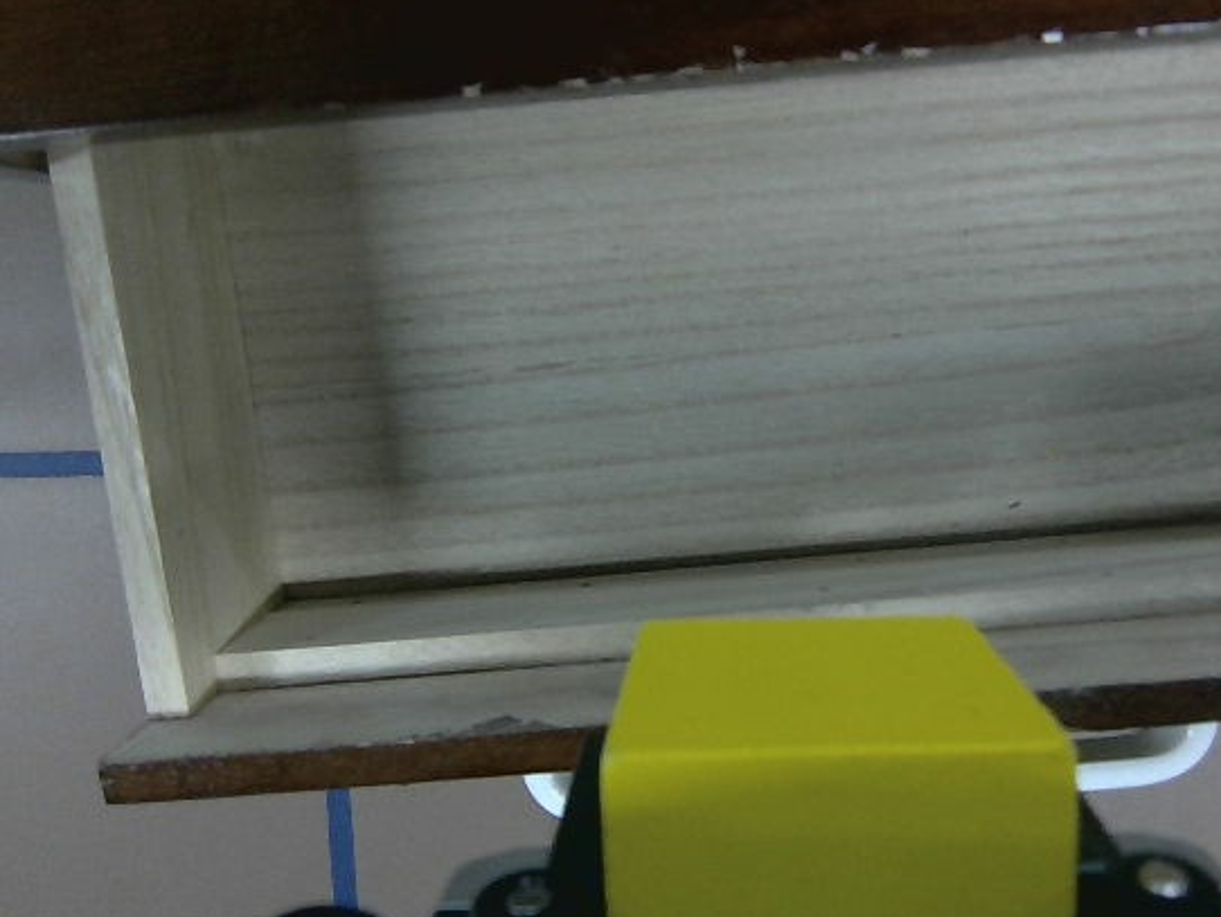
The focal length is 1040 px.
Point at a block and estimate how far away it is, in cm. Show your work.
Pixel: (834, 782)
Edges: (602, 781), (1073, 781)
Span in pixels = 1073 - 602 = 471 px
Real span ≈ 5.1 cm
Depth = focal length × real span / span in pixels = 1040 × 5.1 / 471 = 11.3 cm
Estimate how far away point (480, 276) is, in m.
0.268
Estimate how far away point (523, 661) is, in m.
0.240
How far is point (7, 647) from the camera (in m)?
0.422
